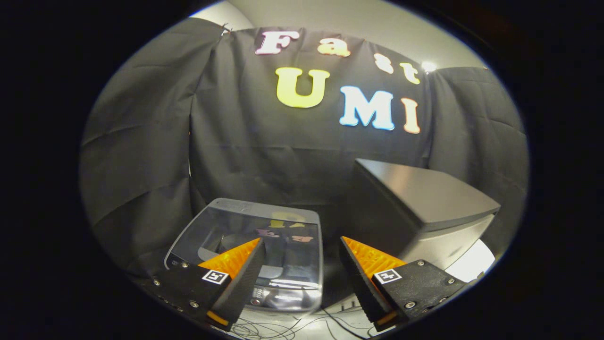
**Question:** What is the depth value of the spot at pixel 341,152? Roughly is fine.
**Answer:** 75 cm

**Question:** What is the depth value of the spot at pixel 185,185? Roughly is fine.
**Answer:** 58 cm

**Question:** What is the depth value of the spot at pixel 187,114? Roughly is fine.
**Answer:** 50 cm

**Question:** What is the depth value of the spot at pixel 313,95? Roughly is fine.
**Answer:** 66 cm

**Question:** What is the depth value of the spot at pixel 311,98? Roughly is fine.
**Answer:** 66 cm

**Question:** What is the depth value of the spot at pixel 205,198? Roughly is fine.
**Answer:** 66 cm

